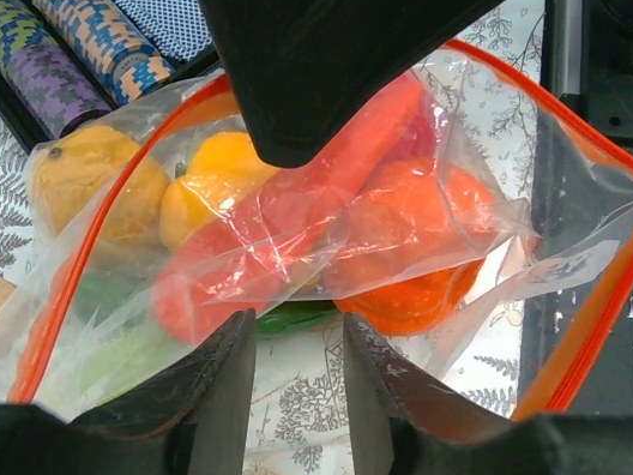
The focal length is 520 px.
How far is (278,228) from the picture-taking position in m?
0.202

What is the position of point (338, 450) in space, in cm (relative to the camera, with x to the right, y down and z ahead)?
(1.1, 10.6, 25.2)

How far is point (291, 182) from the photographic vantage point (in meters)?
0.207

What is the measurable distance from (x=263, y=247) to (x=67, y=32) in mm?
215

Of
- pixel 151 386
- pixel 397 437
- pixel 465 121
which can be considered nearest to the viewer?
pixel 397 437

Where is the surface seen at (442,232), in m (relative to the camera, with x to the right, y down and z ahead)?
(0.049, -0.002, 0.204)

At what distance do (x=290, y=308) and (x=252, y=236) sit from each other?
0.078 meters

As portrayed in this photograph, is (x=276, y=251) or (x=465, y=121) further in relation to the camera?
(x=465, y=121)

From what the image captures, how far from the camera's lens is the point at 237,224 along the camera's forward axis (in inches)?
8.05

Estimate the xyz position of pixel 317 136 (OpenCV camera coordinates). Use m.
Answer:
(0.000, -0.023, 0.119)

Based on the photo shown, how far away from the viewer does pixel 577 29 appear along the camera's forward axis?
1.080 ft

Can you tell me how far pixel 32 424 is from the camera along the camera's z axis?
3.3 centimetres

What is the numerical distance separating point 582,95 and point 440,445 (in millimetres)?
325

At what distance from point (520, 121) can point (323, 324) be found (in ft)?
0.559

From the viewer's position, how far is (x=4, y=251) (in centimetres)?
30.6

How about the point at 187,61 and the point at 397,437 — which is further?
the point at 187,61

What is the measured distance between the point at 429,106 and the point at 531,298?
0.122 metres

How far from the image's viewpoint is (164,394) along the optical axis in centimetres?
8.5

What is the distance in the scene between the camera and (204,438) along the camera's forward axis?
0.231 ft

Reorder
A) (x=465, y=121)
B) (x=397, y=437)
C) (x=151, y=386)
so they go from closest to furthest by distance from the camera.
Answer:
1. (x=397, y=437)
2. (x=151, y=386)
3. (x=465, y=121)

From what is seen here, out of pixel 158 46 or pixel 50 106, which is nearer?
pixel 50 106

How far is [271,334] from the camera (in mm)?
275

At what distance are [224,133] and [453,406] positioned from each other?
179 mm
